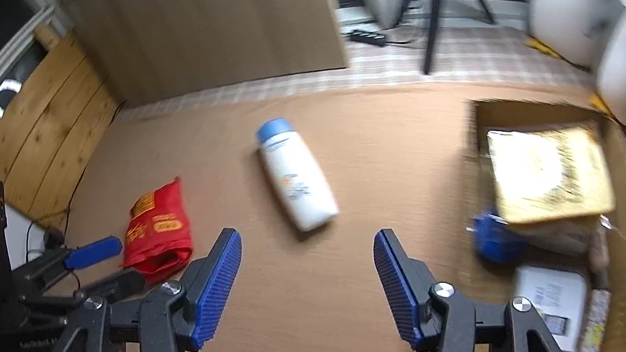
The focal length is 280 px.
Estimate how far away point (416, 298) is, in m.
0.070
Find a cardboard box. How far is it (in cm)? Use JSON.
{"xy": [486, 282], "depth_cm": 16.3}
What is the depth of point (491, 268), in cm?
16.8
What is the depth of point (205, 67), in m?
0.470
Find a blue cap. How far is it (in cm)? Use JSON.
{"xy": [276, 127], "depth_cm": 29.4}
